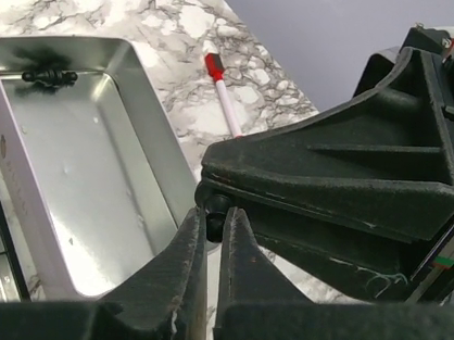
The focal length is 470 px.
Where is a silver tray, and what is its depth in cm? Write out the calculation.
Position in the image: (93, 167)
Endpoints: (5, 182), (169, 125)
Apparent span = sqrt((169 - 5)^2 + (182 - 125)^2) = 174 px
Physical span: about 12.6 cm
Distance from the camera = focal length * physical span / apparent span = 470 * 12.6 / 174 = 34.0 cm
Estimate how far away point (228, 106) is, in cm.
48.3
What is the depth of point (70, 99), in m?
0.384
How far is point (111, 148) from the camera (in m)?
0.384
